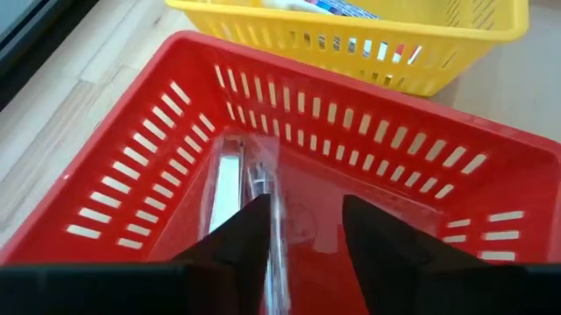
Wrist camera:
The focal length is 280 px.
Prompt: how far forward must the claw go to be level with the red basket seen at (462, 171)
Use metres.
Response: about 0.006 metres

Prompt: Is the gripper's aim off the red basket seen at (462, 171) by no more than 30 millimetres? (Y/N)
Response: N

